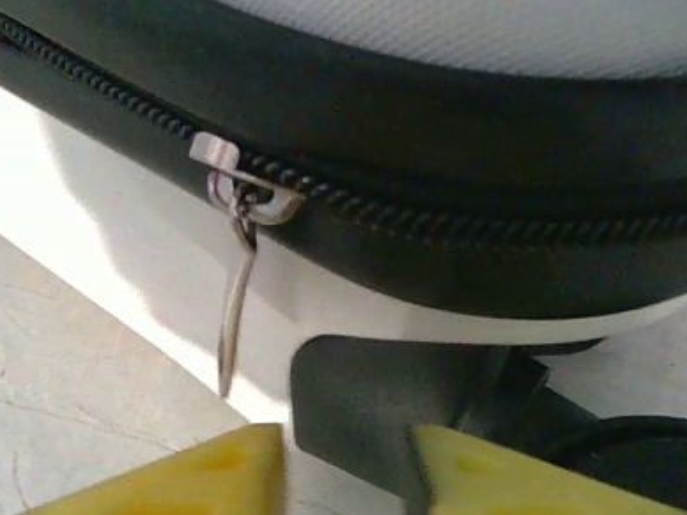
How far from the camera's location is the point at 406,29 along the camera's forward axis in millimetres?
63

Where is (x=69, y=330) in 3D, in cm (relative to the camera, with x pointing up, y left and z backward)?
(-2.0, 7.5, -19.3)

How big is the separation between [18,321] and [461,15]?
0.562 ft

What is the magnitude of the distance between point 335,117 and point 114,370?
0.14 metres

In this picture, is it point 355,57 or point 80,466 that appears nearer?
point 355,57

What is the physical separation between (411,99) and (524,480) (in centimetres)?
4.2

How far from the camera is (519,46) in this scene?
6.2 cm

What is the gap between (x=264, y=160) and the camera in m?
0.08

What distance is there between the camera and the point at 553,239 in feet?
0.24

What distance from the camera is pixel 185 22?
7.1cm

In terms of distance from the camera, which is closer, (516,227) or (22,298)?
(516,227)

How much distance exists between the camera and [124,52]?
78 mm

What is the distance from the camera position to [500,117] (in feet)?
0.21

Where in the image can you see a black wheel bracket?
(401,400)

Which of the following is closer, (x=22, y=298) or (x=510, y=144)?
(x=510, y=144)

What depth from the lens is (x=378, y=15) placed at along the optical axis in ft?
0.21

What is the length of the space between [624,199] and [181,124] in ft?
0.16

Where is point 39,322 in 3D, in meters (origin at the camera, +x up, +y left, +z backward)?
(-0.018, 0.084, -0.194)

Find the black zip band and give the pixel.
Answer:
(523, 153)
